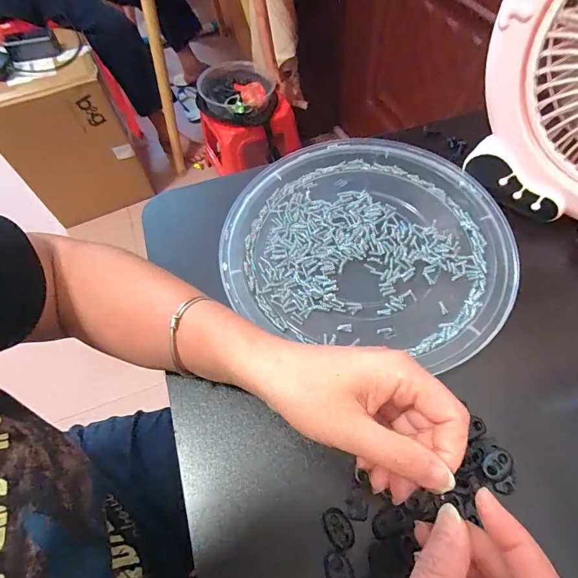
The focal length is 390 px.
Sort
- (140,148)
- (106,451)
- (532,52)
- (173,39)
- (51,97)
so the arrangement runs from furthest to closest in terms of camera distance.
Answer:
(173,39), (140,148), (51,97), (106,451), (532,52)

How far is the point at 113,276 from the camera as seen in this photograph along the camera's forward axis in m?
0.286

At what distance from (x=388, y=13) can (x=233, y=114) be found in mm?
559

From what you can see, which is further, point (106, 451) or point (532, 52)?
point (106, 451)

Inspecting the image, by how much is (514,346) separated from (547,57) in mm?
244

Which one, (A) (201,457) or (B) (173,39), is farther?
(B) (173,39)

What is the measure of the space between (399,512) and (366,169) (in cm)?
29.7

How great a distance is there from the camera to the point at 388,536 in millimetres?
236

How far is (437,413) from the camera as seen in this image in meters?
0.196

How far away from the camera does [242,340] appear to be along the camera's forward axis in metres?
0.231

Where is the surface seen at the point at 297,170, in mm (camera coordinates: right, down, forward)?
(9, -117, 383)

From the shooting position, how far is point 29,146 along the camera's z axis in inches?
51.25

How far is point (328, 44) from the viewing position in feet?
4.411

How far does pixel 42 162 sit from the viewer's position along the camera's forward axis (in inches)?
52.88

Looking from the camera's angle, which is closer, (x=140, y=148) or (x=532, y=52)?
(x=532, y=52)

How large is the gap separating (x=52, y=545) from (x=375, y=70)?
1.509m

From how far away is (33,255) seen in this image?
288mm

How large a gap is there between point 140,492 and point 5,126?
1342mm

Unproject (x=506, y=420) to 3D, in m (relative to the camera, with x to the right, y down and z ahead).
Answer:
(0.203, 0.123, 0.363)

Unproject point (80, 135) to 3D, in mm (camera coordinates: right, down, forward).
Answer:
(-687, -506, 1280)

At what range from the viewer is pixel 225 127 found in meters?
1.240

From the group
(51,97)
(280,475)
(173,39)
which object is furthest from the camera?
(173,39)

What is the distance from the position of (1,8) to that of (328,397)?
221.1cm
